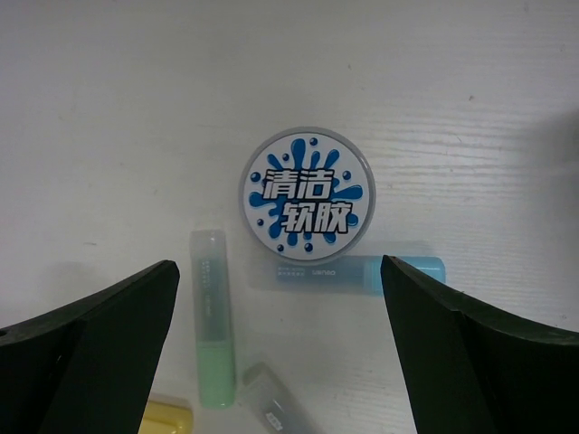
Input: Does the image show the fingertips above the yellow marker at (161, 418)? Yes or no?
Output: Yes.
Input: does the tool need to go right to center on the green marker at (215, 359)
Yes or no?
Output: no
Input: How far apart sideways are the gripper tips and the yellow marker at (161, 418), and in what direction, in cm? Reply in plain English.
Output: Roughly 8.5 cm left for the yellow marker at (161, 418).
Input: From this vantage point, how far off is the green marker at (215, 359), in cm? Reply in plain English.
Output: The camera is 23.2 cm from the green marker at (215, 359).
